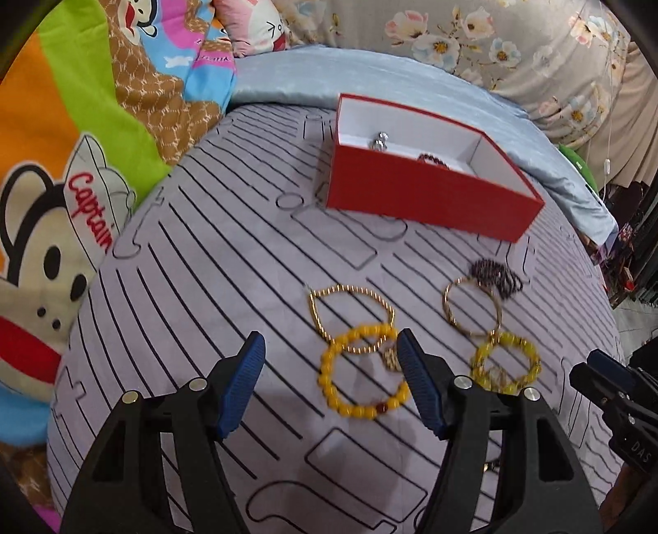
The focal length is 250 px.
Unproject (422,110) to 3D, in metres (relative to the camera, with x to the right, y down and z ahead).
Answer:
(0.131, -0.219, 0.289)

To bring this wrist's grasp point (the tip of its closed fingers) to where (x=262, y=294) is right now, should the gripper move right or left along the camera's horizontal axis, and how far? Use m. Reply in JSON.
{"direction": "left", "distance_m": 0.045}

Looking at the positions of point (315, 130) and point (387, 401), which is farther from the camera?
point (315, 130)

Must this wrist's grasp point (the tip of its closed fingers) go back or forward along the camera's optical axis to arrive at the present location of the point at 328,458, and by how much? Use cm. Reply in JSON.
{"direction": "back", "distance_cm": 2.0}

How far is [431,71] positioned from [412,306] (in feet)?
3.70

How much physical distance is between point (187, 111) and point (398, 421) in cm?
49.9

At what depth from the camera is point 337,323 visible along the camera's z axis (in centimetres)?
16.3

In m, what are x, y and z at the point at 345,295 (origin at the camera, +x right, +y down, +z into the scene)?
(0.011, 0.020, 0.176)

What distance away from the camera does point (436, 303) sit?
181 millimetres

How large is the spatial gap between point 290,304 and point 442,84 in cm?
101.8

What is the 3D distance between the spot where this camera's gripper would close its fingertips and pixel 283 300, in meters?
0.05

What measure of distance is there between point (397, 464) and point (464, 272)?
0.17 meters

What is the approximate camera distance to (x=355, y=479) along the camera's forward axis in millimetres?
104

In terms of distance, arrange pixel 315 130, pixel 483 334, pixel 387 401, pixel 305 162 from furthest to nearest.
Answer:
1. pixel 315 130
2. pixel 305 162
3. pixel 483 334
4. pixel 387 401

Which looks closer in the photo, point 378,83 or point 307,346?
point 307,346

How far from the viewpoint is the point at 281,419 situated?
0.12m

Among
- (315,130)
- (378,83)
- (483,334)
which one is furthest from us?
(378,83)

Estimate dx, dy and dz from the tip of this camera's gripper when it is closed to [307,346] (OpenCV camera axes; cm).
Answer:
(-1.3, 1.5, 2.0)

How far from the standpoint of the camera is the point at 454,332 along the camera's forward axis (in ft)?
0.55

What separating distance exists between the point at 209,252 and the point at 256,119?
0.893 feet

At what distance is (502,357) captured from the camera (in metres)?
0.16

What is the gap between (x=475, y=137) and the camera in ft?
1.00

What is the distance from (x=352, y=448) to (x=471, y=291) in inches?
6.14

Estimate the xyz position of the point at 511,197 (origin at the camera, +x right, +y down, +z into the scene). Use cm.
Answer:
(17.3, -6.5, 18.8)

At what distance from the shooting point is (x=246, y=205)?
0.705 ft

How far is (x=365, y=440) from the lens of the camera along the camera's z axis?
4.68 inches

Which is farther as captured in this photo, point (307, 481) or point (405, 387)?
point (405, 387)
